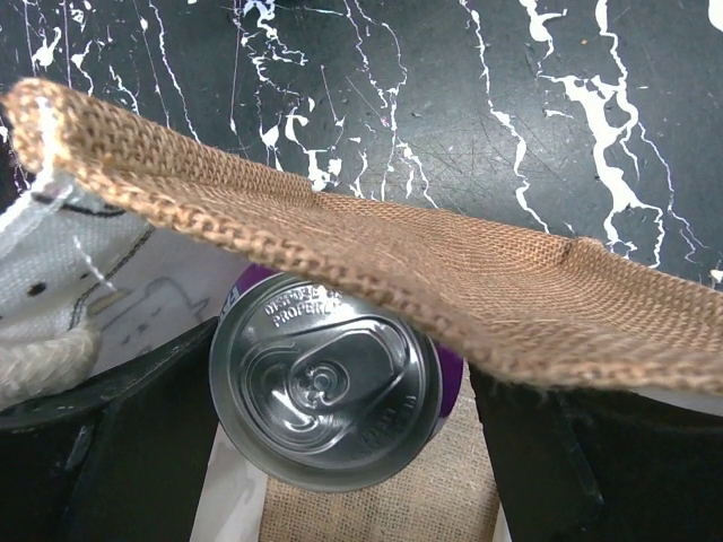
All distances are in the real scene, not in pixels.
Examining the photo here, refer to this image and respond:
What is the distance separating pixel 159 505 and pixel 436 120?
17.5 cm

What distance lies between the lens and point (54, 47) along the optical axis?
0.715 ft

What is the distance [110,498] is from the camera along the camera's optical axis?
0.248 feet

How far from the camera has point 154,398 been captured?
0.092 m

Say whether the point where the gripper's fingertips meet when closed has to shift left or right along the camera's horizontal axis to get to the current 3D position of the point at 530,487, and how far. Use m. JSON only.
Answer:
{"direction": "right", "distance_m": 0.040}

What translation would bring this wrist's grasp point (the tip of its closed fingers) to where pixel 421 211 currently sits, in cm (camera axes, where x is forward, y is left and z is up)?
(5.3, -3.3, 4.7)

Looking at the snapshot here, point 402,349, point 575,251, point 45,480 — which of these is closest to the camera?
point 45,480

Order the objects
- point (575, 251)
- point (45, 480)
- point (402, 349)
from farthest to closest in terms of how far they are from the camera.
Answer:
point (575, 251) → point (402, 349) → point (45, 480)

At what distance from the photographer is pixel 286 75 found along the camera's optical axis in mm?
204

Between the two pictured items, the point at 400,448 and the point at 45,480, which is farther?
the point at 400,448

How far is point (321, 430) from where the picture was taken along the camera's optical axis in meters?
0.107

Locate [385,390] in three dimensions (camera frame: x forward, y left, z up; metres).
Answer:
(0.106, -0.008, -0.028)

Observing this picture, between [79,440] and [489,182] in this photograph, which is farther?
[489,182]

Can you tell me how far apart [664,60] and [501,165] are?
76 millimetres

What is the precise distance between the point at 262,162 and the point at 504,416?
156 mm

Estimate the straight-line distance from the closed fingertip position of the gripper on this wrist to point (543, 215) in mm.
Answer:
108

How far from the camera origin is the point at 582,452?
2.90 inches

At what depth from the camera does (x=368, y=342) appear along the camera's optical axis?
105 millimetres

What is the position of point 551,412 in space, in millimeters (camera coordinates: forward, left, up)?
(85, -38, -27)

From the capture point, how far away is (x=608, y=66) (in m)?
0.184

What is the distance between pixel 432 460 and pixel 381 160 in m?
0.146

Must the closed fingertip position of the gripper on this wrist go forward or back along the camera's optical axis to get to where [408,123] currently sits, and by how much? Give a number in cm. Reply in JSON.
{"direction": "forward", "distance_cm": 5.0}

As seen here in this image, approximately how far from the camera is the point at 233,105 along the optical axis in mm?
209

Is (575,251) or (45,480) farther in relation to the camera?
(575,251)

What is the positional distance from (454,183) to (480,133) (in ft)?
0.079

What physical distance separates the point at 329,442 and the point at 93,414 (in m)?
0.054

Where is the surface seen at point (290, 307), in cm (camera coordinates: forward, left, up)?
(10.8, 1.5, -0.8)
